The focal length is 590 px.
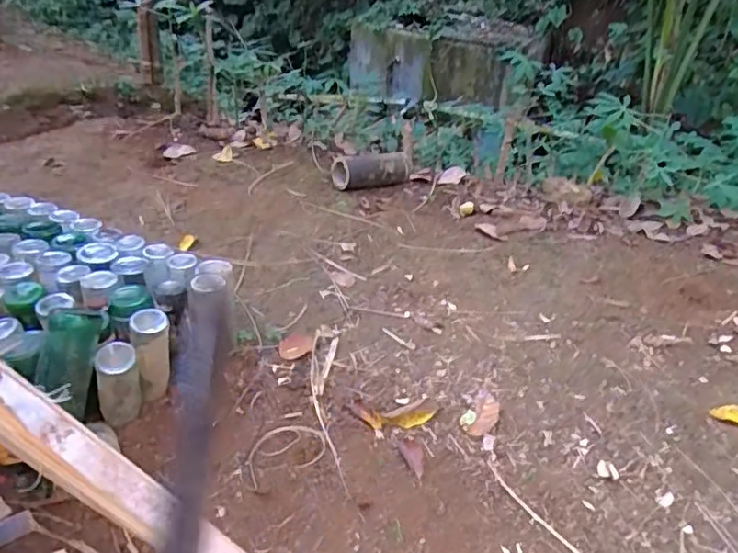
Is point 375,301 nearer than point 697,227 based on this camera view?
Yes

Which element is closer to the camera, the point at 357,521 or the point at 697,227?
the point at 357,521

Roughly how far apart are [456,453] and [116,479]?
30.88 inches

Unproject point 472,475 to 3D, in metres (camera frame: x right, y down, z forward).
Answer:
(0.173, 0.331, 0.973)

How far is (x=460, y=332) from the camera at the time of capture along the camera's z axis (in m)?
1.29

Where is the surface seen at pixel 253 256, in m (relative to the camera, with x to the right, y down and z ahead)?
(-0.293, -0.050, 1.494)

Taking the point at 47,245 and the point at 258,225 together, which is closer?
the point at 47,245

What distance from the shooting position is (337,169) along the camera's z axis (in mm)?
1918

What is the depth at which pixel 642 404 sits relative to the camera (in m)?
1.14

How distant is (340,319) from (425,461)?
0.42 meters

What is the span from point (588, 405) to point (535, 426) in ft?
0.44

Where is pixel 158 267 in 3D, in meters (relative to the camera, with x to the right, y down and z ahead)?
(-0.387, -0.016, 1.091)

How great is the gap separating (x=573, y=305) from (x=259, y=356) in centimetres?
75.7

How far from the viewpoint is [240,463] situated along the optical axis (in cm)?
94.6

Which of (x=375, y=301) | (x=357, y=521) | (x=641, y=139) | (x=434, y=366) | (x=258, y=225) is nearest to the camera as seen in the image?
(x=357, y=521)

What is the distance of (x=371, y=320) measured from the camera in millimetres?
1318

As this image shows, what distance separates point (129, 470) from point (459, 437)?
0.80 m

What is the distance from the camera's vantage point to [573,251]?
1660mm

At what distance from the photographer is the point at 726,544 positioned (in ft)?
2.90

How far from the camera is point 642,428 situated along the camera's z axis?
1.09 meters

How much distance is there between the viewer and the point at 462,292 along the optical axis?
143.9 cm

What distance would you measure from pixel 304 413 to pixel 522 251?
2.809 ft

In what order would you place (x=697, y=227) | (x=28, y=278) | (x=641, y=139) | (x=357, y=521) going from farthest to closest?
(x=641, y=139) → (x=697, y=227) → (x=28, y=278) → (x=357, y=521)
